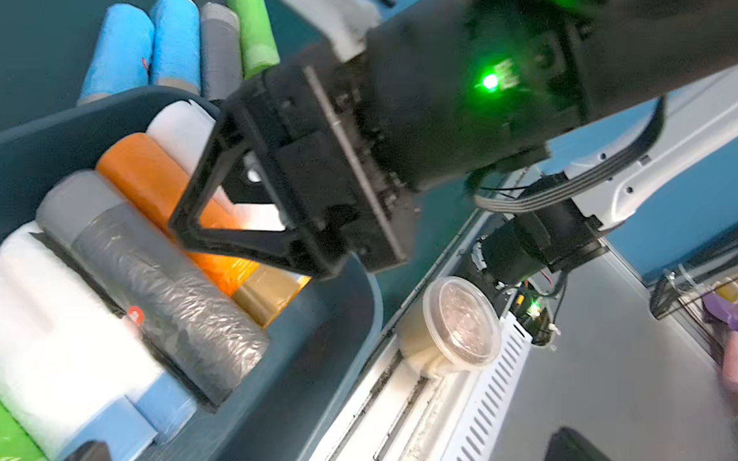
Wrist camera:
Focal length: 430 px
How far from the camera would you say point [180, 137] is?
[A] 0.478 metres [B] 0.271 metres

B

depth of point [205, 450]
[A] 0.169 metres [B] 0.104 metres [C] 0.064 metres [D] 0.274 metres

D

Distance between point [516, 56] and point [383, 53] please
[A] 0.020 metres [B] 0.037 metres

B

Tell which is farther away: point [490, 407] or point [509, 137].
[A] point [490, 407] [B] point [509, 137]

A

